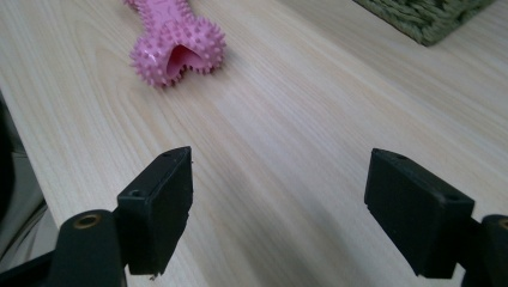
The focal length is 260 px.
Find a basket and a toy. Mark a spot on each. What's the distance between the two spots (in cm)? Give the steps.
Basket: pixel (431, 14), depth ≈ 15.8 cm
Toy: pixel (174, 36), depth ≈ 15.5 cm
Gap across the image ≈ 15.7 cm
Depth gap = 15.8 - 15.5 = 0.3 cm
Distance = sqrt(gap across the image^2 + depth gap^2) = sqrt(15.7^2 + 0.3^2) = 15.7 cm
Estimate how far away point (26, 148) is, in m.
0.158
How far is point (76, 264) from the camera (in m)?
0.048
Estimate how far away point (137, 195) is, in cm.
6.5
